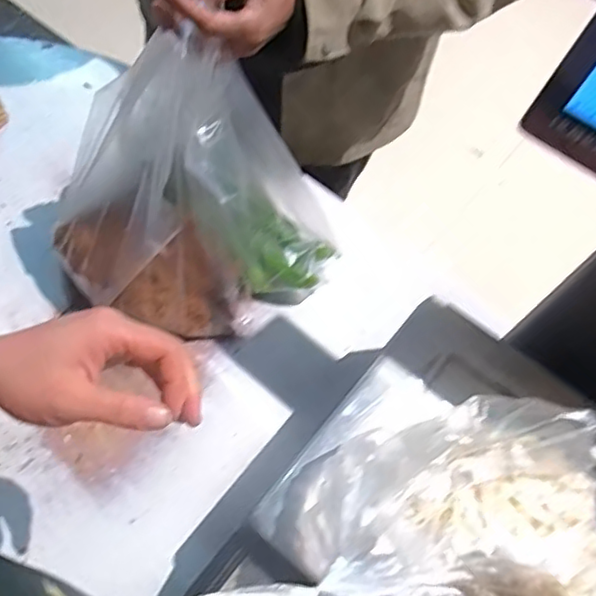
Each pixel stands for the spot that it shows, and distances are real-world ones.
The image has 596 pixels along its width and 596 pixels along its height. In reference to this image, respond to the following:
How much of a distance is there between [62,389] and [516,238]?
1.78m

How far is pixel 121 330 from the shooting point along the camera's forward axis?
34.0 centimetres

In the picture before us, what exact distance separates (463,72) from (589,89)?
1613 mm

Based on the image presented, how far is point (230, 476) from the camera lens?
680 millimetres

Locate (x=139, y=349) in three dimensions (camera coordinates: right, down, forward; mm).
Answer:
(-90, 29, 341)

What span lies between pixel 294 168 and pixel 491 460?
46.3 cm

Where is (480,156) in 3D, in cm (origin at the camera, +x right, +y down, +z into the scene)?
(54.6, -43.2, 196.8)

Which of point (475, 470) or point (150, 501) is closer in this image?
point (475, 470)

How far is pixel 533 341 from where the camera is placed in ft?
2.12

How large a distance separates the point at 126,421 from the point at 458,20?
53.0 cm

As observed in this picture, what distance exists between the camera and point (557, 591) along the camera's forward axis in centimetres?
46.0

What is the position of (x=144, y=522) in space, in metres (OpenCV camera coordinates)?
(-0.163, 0.236, 0.640)

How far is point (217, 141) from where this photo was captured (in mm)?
625

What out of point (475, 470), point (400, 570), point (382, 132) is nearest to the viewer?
point (400, 570)

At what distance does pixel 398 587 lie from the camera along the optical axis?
17.08 inches

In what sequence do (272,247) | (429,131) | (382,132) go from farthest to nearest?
1. (429,131)
2. (382,132)
3. (272,247)

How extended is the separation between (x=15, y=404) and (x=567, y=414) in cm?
38.7

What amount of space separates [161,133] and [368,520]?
14.95 inches

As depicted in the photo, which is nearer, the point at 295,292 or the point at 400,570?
the point at 400,570

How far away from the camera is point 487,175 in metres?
1.96

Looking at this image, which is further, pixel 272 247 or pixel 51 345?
pixel 272 247

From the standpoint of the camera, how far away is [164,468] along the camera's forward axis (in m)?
0.67

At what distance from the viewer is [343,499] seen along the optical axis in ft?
1.51
